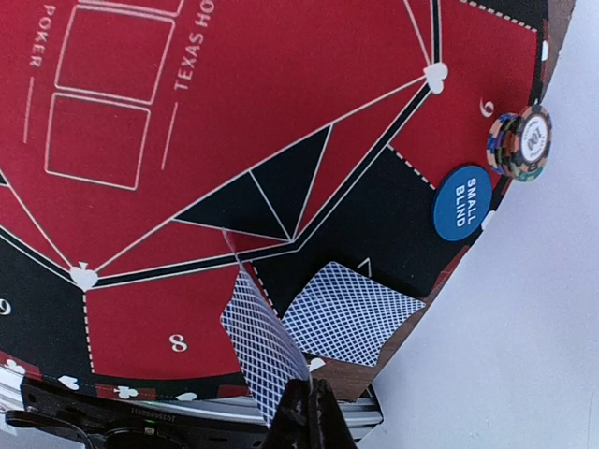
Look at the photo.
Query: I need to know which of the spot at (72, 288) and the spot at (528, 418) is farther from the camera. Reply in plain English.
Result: the spot at (528, 418)
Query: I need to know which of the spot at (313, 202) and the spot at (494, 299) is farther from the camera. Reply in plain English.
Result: the spot at (494, 299)
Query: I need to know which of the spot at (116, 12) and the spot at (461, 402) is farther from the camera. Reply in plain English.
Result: the spot at (461, 402)
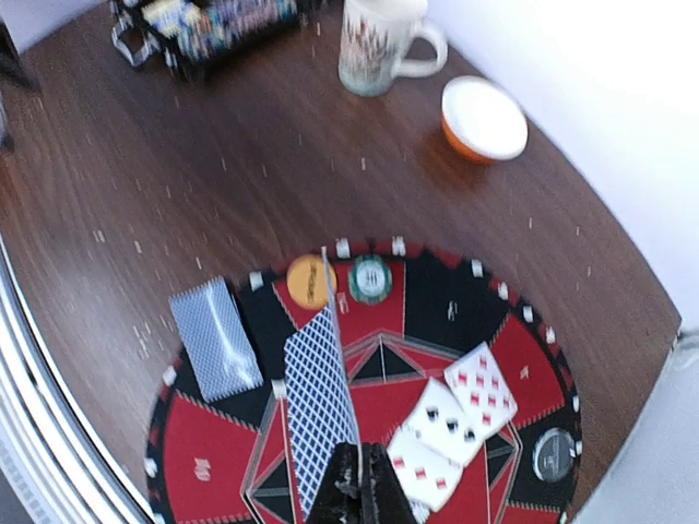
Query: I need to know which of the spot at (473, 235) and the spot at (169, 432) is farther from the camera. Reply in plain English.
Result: the spot at (473, 235)
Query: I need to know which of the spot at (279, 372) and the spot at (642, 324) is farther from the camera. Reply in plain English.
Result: the spot at (642, 324)
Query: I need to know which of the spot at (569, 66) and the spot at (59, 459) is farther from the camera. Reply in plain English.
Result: the spot at (569, 66)
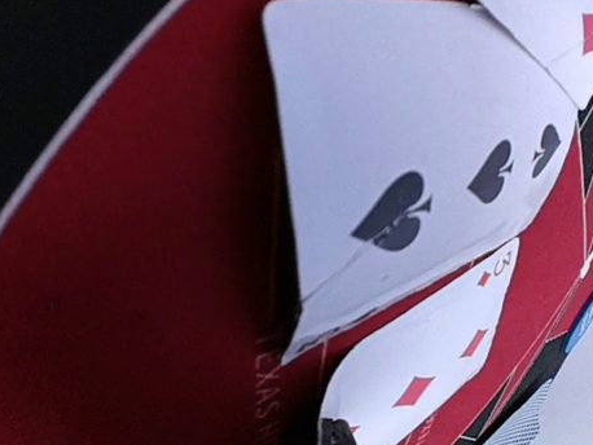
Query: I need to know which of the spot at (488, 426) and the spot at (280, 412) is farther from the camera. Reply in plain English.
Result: the spot at (488, 426)
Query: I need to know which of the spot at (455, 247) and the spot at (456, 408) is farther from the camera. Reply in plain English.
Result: the spot at (456, 408)
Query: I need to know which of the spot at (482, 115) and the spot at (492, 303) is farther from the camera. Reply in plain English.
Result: the spot at (492, 303)
